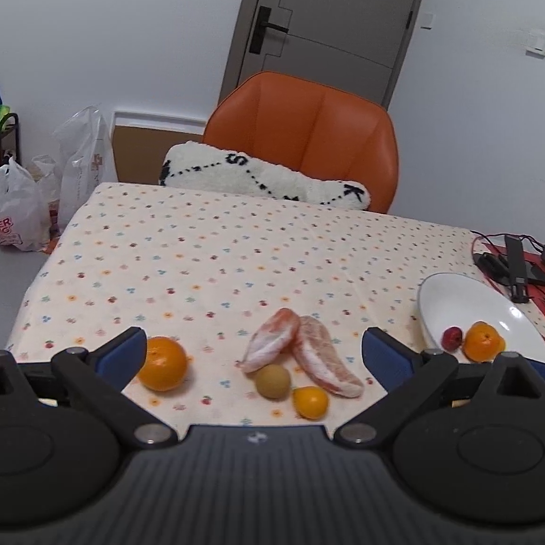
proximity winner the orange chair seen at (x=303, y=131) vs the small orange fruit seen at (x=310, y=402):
The small orange fruit
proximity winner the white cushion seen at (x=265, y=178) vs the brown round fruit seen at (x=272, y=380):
The brown round fruit
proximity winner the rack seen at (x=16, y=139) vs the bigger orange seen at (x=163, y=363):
The bigger orange
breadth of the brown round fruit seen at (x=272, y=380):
3 cm
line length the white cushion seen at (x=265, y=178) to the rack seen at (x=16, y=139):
144 cm
